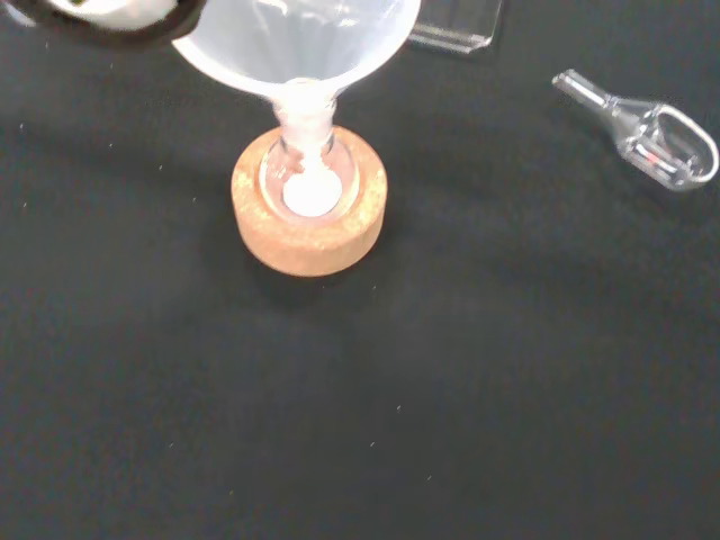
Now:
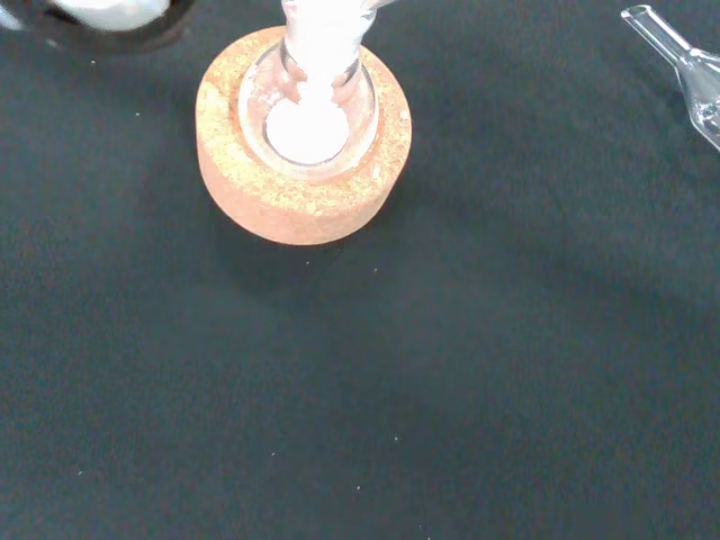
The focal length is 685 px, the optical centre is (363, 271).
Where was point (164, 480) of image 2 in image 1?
[229, 449]
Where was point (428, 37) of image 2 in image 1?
[401, 119]
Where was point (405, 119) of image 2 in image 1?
[381, 176]
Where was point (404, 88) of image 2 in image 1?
[382, 157]
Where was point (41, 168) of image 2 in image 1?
[128, 244]
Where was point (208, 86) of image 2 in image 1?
[239, 171]
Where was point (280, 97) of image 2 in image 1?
[287, 171]
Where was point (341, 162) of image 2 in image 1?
[337, 212]
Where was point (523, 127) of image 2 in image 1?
[481, 173]
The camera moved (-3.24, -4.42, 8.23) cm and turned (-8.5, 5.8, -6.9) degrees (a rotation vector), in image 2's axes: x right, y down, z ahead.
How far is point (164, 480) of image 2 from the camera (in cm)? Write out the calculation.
Match in image 1: (229, 449)
Lens distortion: small
Without the rotation = (229, 449) rotated by (8.5, -5.8, 6.9) degrees = (145, 326)
Disparity in y = 326 - 480 = -154 px
Pixels from centre = 326 - 271 = 55 px
Depth = (focal length * move down - pixels from centre * move ahead) / disparity = (685 * (-4.42) - 55 * 8.23) / (-154) = (-3027.7 - 452.65) / (-154) = -3480.35 / (-154) = 22.6 cm
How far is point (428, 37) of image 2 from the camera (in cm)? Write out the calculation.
Match in image 1: (401, 119)
Lens distortion: small
Without the rotation = (401, 119) rotated by (8.5, -5.8, 6.9) degrees = (357, 10)
Disparity in x = 357 - 428 = -71 px
Pixels from centre = 357 - 363 = -6 px
Depth = (focal length * move right - pixels from centre * move ahead) / disparity = (685 * (-3.24) - (-6) * 8.23) / (-71) = (-2219.4 - (-49.38)) / (-71) = -2170.02 / (-71) = 30.6 cm
